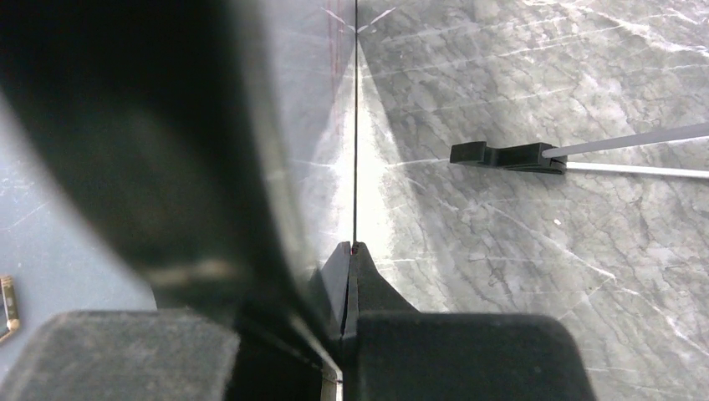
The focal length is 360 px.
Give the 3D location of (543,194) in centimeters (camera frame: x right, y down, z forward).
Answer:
(12.5, -0.3, 24.7)

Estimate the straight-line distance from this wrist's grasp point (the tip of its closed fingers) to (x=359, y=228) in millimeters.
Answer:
151

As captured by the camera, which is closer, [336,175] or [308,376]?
[308,376]

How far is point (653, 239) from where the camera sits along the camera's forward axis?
221 millimetres

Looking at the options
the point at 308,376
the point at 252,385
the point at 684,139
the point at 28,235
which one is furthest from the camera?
the point at 28,235

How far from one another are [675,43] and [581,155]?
0.087m

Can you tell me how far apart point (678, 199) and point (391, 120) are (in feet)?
0.643

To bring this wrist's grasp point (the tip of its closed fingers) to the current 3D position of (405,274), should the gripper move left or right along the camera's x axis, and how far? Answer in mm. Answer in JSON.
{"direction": "right", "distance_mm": 40}

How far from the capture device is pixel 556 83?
250 mm

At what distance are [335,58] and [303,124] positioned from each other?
52 mm

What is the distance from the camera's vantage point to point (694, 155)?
217mm

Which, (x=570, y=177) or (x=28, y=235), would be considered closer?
(x=570, y=177)

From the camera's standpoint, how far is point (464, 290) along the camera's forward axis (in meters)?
0.263

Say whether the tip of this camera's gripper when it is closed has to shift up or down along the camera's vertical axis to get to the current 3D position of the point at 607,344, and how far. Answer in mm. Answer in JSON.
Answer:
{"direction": "down", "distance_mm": 73}

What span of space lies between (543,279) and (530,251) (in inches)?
0.80

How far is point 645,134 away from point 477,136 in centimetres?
10.2

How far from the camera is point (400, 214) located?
0.287 metres

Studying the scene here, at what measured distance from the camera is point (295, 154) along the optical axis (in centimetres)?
22.0

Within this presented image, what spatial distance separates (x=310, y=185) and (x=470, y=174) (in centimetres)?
12.2

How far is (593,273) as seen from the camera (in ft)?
0.763

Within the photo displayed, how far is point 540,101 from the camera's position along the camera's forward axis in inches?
9.97

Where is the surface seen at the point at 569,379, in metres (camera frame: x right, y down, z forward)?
(0.019, 0.016, 0.032)

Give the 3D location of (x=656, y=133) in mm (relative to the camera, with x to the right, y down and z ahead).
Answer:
(186, -41, 225)

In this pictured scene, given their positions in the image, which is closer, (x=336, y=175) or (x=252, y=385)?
(x=252, y=385)

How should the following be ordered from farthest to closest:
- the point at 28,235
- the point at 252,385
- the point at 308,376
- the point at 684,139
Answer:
1. the point at 28,235
2. the point at 684,139
3. the point at 308,376
4. the point at 252,385

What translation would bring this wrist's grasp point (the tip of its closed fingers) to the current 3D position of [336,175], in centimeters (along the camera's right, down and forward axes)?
(-1.0, -3.3, 7.7)

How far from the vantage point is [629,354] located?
8.72 inches
